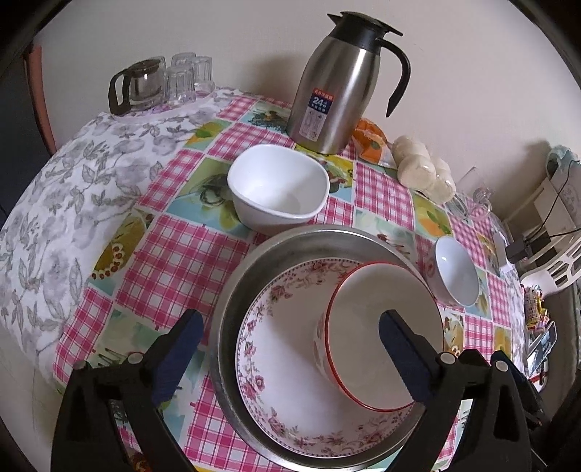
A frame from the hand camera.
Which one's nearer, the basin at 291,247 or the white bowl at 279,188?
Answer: the basin
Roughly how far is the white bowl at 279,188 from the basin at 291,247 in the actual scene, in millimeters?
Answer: 129 millimeters
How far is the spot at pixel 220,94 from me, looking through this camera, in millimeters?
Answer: 430 millimeters
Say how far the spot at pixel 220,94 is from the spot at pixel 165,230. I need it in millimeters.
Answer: 407 millimeters
